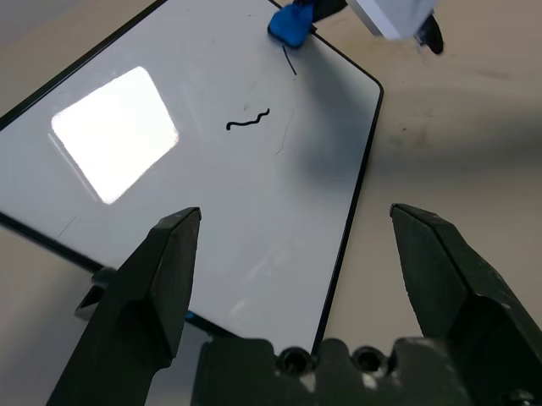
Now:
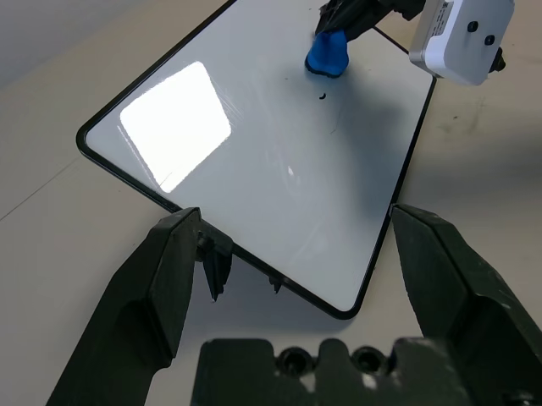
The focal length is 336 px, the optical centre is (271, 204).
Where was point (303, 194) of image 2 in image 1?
[257, 211]
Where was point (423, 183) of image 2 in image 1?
[378, 198]
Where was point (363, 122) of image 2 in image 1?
[319, 136]
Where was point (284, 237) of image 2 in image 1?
[236, 256]
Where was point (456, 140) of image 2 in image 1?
[408, 155]
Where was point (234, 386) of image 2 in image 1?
on the gripper
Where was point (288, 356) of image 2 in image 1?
on the gripper
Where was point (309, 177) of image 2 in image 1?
[263, 193]
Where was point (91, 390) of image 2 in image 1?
on the gripper
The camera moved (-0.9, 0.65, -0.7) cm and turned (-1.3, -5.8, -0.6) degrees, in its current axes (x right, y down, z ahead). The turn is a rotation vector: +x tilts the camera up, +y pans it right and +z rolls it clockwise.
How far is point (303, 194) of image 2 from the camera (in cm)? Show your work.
Match in image 1: (257, 211)
Lens distortion: small
Without the rotation = (257, 211) rotated by (1.3, 5.8, 0.6) degrees = (291, 203)
Parallax in x = 291 - 303 = -12 px
Pixels from centre = 291 - 271 = 20 px
Depth = (focal length * move right - pixels from centre * move ahead) / parallax = (336 * (-0.9) - 20 * (-0.7)) / (-12) = (-302.4 - (-14)) / (-12) = -288.4 / (-12) = 24.0 cm
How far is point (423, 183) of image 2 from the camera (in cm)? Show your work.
Match in image 1: (378, 198)
Lens distortion: small
Without the rotation = (378, 198) rotated by (1.3, 5.8, 0.6) degrees = (417, 191)
Parallax in y = 191 - 183 = 8 px, too small to triangulate
Estimated depth: about 27.3 cm
